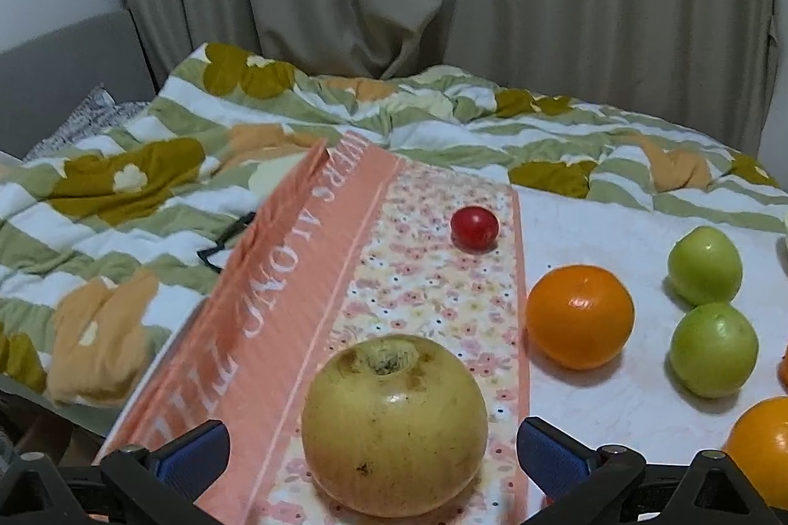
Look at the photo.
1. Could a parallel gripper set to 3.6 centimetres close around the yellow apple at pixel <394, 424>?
No
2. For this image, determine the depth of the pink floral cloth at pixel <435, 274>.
The camera sees the pink floral cloth at pixel <435, 274> at a depth of 28.9 centimetres.
